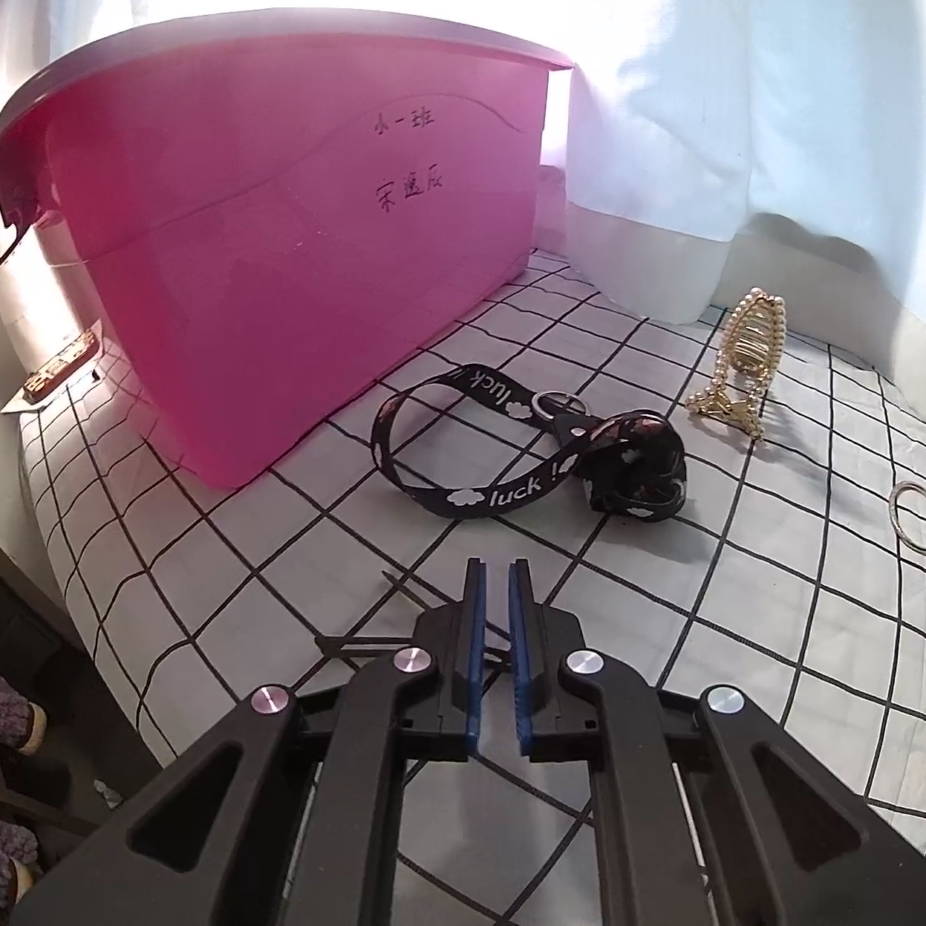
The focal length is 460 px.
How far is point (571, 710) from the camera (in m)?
0.069
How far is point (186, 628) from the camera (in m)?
0.136
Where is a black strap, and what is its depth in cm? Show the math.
Location: (630, 458)
Edge pixels: (371, 440), (681, 442)
Span in the image = √((681 - 371)² + (442 - 440)²) = 310 px
Actual span ≈ 11.9 cm
Depth = focal length · actual span / span in the image = 460 · 11.9 / 310 = 17.7 cm
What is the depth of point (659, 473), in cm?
15.8
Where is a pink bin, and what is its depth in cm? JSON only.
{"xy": [275, 200], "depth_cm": 13.0}
